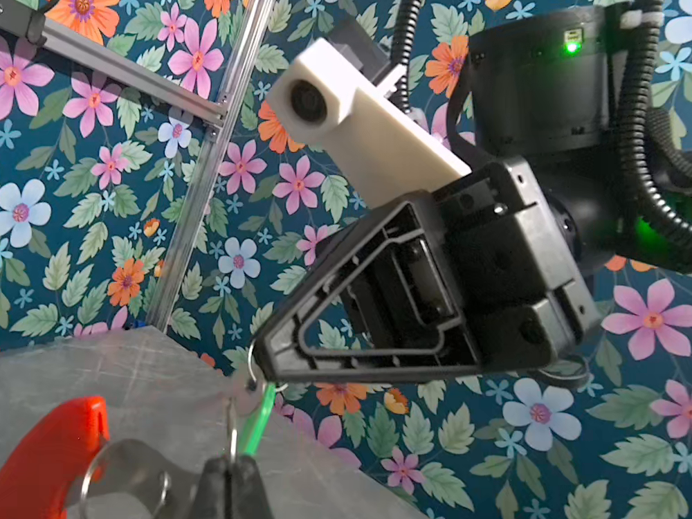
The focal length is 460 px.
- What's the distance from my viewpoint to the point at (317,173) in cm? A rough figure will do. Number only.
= 81
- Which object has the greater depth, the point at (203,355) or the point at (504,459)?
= point at (203,355)
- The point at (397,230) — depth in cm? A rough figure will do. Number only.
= 19
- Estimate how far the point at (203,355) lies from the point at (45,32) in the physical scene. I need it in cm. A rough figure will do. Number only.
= 60
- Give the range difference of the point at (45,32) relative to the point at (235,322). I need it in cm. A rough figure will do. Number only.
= -41
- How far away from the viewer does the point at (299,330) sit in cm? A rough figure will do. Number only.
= 16
